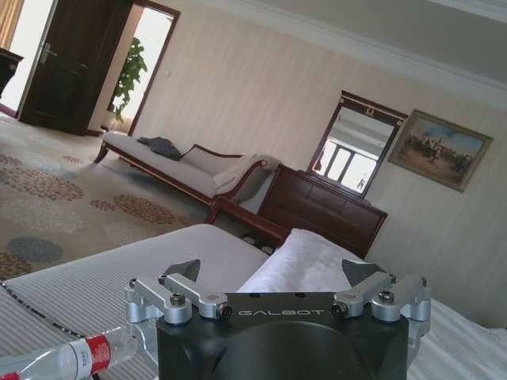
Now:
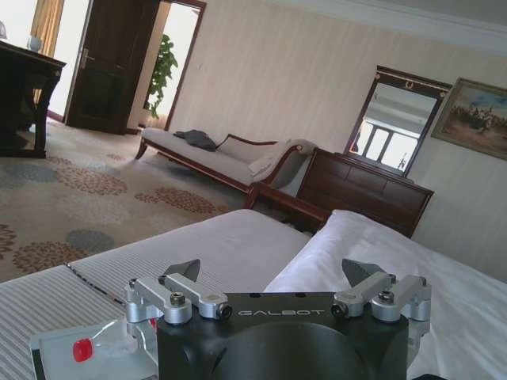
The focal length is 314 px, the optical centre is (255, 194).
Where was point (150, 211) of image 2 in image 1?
[106, 220]
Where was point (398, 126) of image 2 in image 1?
[359, 147]
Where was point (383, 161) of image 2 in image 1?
[343, 182]
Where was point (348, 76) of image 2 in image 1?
[314, 97]
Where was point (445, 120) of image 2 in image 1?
[401, 147]
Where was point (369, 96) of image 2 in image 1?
[333, 119]
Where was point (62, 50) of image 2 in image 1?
[20, 44]
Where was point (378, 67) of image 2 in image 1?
[342, 92]
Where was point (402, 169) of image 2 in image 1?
[361, 190]
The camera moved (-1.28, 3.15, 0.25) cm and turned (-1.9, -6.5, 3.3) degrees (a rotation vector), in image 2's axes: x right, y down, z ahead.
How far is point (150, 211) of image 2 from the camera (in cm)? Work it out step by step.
In image 1: (106, 220)
Lens distortion: small
Without the rotation = (106, 220) rotated by (1.9, 6.5, -3.3) degrees = (149, 216)
Parallax in y = 216 − 211 = 5 px, too small to triangulate
Depth ≈ 232.8 cm
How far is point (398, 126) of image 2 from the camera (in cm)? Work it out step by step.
In image 1: (359, 147)
Lens distortion: small
Without the rotation = (359, 147) rotated by (1.9, 6.5, -3.3) degrees = (398, 127)
Parallax in y = 127 − 126 = 1 px, too small to triangulate
Depth ≈ 324.8 cm
